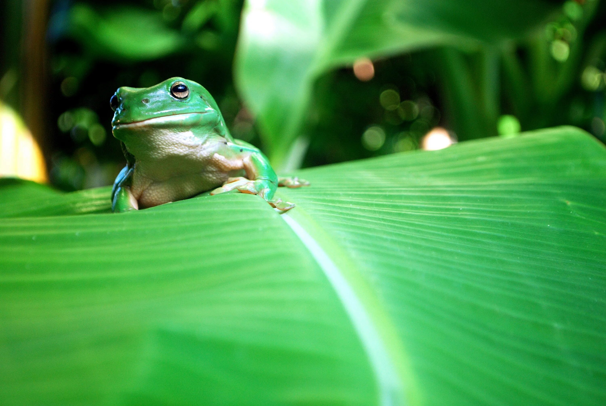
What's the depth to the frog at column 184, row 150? From the lens, the frog at column 184, row 150 is about 173 millimetres away.
